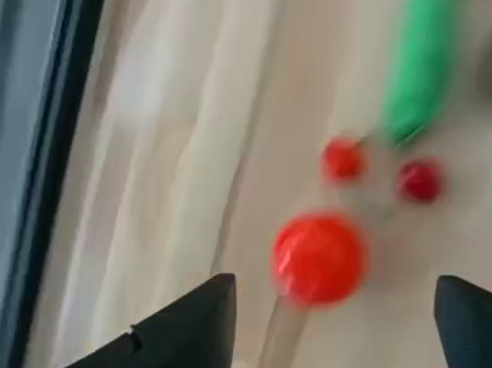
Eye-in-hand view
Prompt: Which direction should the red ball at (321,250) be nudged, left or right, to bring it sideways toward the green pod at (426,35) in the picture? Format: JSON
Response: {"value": "right"}

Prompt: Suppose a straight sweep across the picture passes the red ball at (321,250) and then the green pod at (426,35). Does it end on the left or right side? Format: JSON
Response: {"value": "right"}

